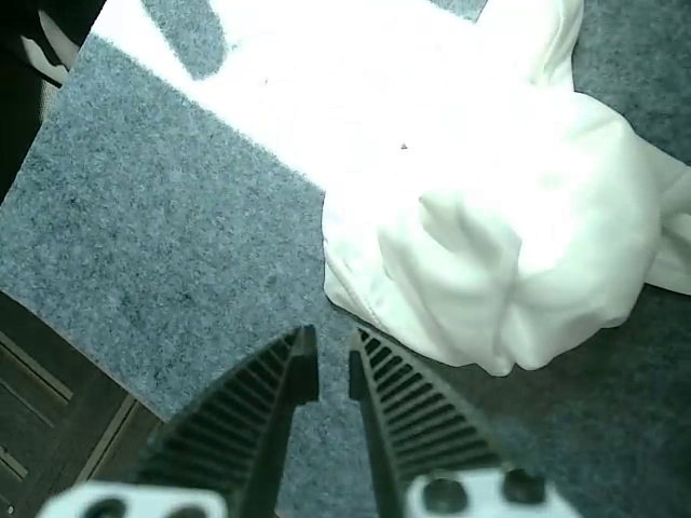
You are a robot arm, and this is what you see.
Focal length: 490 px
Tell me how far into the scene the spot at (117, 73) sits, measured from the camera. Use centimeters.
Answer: It's roughly 32.9 centimeters from the lens.
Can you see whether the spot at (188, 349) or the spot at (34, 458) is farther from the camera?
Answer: I think the spot at (34, 458).
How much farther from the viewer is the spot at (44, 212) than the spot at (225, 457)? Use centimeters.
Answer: Around 25.5 centimeters deeper.
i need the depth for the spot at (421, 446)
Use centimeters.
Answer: Roughly 8.8 centimeters from the viewpoint.
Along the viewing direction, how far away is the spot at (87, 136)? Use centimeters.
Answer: Looks like 33.4 centimeters.
